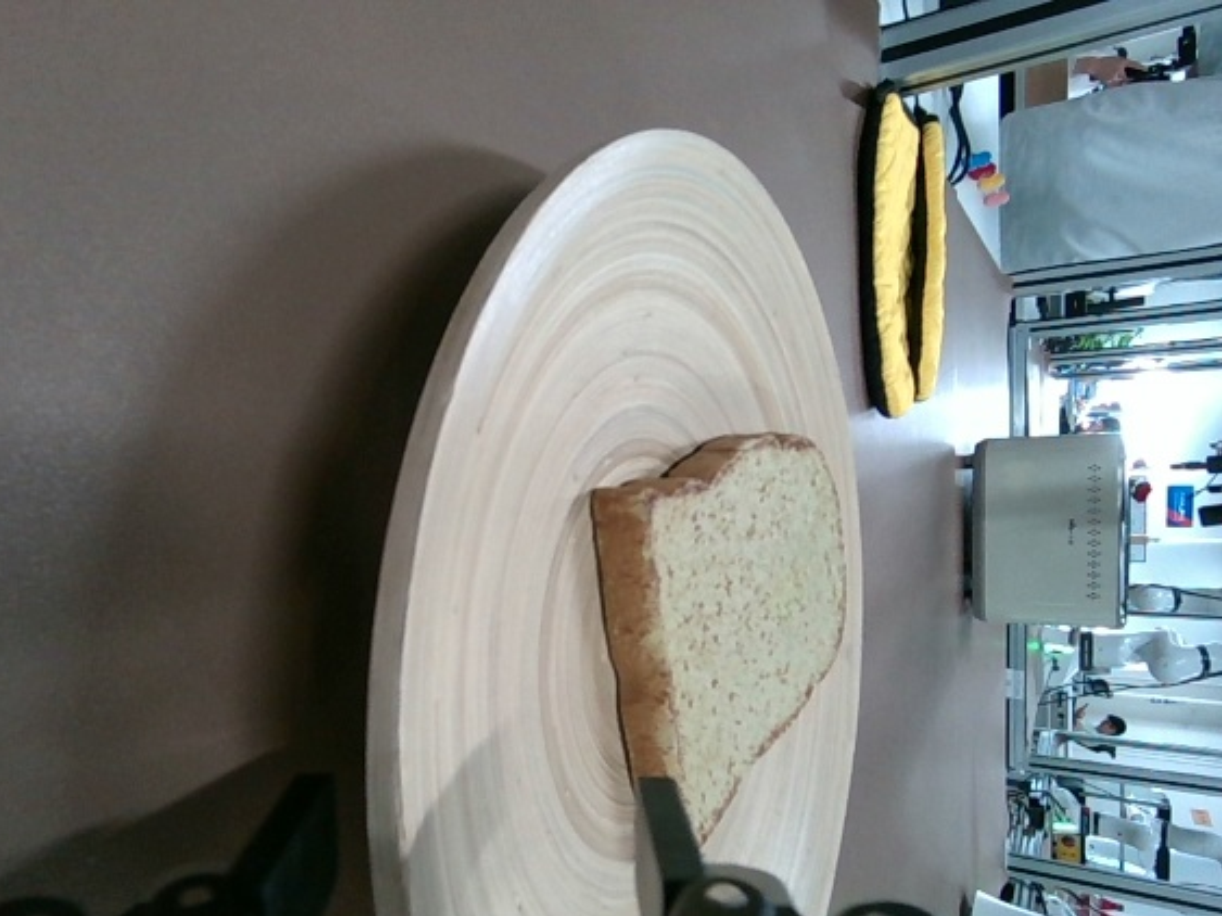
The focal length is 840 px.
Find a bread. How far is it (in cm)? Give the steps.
Location: (719, 552)
Edges: (707, 444), (748, 769)
Span in the image = sqrt((748 - 707)^2 + (769 - 444)^2) = 328 px
True span ≈ 11.5 cm
Depth = focal length * true span / span in the image = 840 * 11.5 / 328 = 29.5 cm
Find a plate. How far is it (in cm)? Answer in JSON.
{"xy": [639, 320], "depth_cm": 24.8}
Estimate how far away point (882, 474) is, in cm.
66.6
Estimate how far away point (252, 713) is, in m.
0.17
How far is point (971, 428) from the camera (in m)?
1.19
